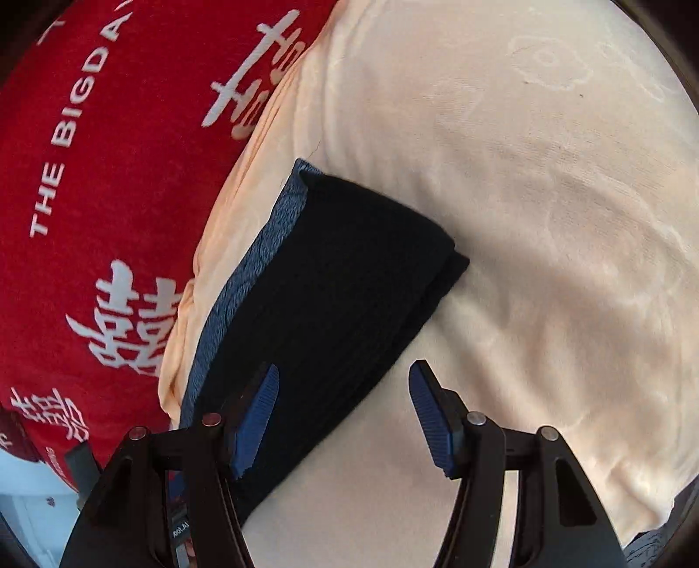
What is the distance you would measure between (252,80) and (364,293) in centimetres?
22.6

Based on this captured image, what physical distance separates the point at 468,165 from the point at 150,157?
0.258 metres

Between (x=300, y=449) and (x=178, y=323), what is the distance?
0.255 m

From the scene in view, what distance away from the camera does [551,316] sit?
9.3cm

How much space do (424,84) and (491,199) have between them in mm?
89

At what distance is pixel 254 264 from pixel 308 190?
0.073m

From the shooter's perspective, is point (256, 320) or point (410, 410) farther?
point (256, 320)

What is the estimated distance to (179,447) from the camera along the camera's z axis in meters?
0.062

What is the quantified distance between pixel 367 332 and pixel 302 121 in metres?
0.185

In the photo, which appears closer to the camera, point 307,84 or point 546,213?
point 546,213

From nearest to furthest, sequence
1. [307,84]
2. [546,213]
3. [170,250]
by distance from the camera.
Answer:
[546,213] < [307,84] < [170,250]

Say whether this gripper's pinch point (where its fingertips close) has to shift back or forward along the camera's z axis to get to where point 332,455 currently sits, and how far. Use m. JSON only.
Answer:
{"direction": "forward", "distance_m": 0.029}

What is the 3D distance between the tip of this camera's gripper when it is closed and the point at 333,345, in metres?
0.030

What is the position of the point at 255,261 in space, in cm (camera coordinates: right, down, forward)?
(-7.1, -2.6, 20.5)

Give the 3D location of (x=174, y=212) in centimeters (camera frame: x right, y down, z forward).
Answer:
(-17.4, -8.4, 22.5)

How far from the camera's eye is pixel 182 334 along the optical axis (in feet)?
1.050

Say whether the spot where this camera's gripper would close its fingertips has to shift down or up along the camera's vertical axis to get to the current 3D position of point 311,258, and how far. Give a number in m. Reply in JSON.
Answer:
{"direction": "up", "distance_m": 0.059}

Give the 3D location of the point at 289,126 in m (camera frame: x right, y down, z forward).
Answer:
(-0.050, -0.151, 0.206)

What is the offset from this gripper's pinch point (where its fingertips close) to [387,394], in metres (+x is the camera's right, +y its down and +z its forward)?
(0.022, 0.019, 0.012)

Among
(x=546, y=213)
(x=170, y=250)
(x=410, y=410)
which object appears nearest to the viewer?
(x=546, y=213)

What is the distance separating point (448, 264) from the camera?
0.124 metres

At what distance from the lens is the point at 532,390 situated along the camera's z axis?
95 mm

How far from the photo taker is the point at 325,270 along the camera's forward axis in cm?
16.3

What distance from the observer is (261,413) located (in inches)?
3.65

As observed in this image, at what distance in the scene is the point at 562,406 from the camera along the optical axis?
8.4 cm

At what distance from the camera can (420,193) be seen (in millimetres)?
136

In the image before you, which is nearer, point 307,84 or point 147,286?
point 307,84
